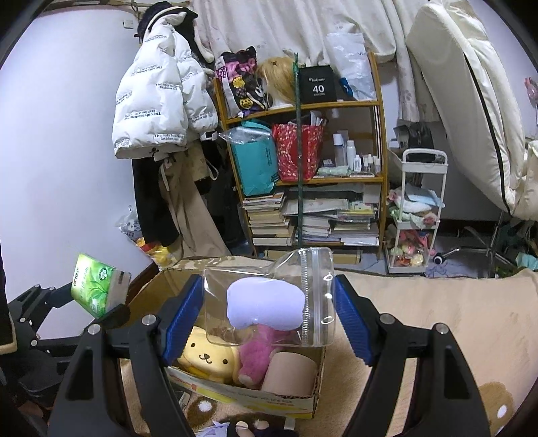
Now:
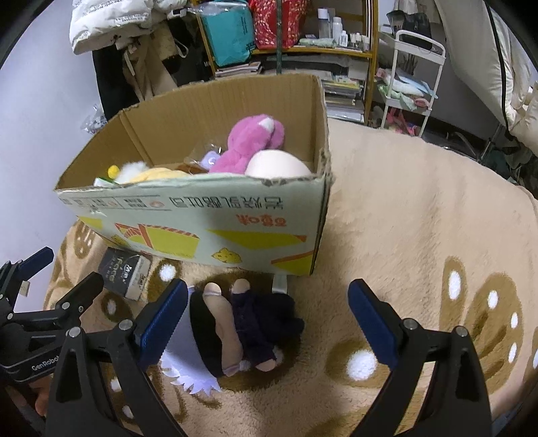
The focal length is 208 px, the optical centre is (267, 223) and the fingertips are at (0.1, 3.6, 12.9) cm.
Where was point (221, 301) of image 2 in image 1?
[248, 433]
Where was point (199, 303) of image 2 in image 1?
[233, 432]
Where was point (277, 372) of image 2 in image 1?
out of view
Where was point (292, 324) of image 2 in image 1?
out of view
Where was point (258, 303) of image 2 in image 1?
[273, 433]
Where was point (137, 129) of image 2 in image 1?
[176, 282]
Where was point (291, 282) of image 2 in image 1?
[297, 422]
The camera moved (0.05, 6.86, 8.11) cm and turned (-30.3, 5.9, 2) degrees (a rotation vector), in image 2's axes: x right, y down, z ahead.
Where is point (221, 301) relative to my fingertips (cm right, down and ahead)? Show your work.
Same point in image 1: (248, 433)
Lens distortion: too large to triangulate
Depth by eye ≈ 13.8 cm
Right of the camera ≈ -3.3 cm
Down from the camera ≈ 5.6 cm
From the fingertips = (right, down, depth) - fingertips = (-3.3, 5.6, 13.8) - (0.1, 3.6, 12.9) = (-3.4, 2.0, 0.9) cm
Is that point where the fingertips would close? no
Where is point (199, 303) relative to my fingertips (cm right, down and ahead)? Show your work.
Same point in image 1: (233, 432)
Lens distortion: too large to triangulate
Depth by eye ≈ 12.9 cm
Right of the camera ≈ -4.7 cm
Down from the camera ≈ 5.5 cm
From the fingertips = (right, down, depth) - fingertips = (-4.7, 5.5, 12.9) - (0.1, 3.6, 12.9) = (-4.8, 1.9, 0.0) cm
Is that point where the fingertips would close? maybe
